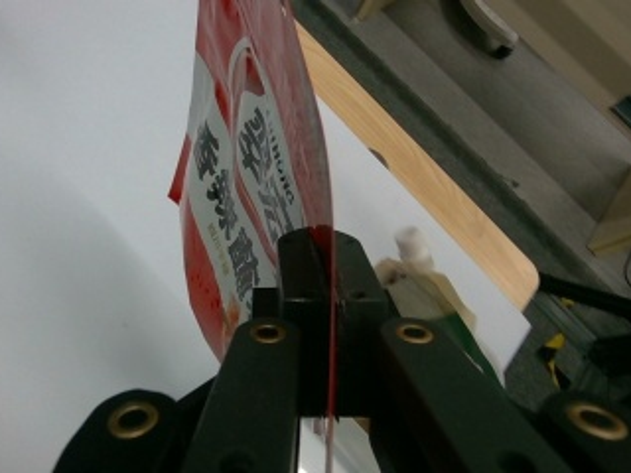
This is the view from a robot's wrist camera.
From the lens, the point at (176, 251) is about 37.5 cm away.
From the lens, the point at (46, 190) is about 35.2 cm away.
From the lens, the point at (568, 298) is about 132.3 cm away.
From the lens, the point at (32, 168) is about 35.4 cm away.
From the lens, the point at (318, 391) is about 7.9 cm away.
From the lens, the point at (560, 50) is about 127.6 cm away.
